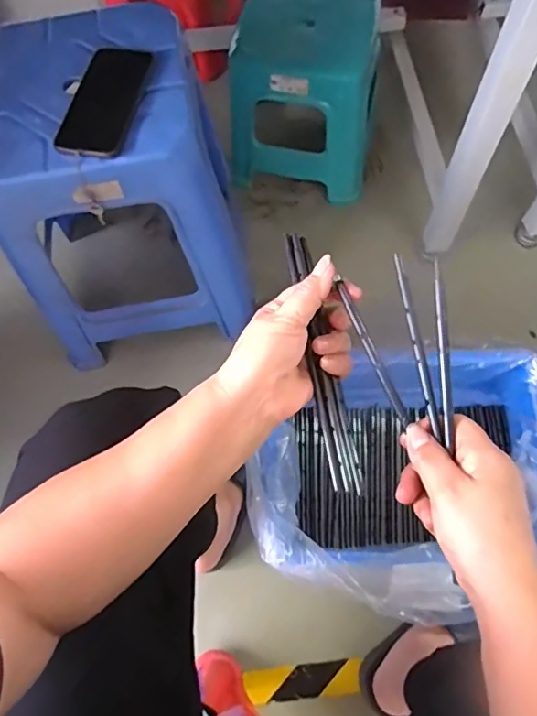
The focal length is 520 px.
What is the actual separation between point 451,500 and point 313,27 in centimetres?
86.5

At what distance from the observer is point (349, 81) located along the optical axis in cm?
85.4

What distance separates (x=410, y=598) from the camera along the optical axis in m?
0.675

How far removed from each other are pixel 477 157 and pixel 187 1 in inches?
27.13

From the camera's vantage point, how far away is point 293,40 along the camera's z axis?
870 mm

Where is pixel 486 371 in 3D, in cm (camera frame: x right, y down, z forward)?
(34.6, 2.2, 82.4)

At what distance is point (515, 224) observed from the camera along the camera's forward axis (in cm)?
104.4

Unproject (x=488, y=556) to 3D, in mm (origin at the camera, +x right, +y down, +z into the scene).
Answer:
(130, 117, 306)

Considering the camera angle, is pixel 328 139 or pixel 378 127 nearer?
pixel 328 139

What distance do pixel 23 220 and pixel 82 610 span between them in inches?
18.54

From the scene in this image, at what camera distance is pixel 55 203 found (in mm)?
620

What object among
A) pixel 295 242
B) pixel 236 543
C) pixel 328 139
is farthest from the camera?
pixel 328 139

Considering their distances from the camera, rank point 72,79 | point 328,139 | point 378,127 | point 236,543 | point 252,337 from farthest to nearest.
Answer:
point 378,127
point 328,139
point 236,543
point 72,79
point 252,337

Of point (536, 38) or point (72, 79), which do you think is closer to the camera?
point (536, 38)

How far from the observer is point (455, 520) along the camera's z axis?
0.319 m

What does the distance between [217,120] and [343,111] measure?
0.501 m

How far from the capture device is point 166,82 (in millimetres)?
625

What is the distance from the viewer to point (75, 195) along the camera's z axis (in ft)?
2.028

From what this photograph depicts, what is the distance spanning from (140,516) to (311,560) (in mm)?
407

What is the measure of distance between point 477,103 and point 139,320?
1.932 feet

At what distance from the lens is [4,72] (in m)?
0.653

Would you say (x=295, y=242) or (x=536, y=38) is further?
(x=536, y=38)

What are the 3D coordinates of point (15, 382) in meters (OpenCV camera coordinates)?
(-0.531, 0.052, 1.086)
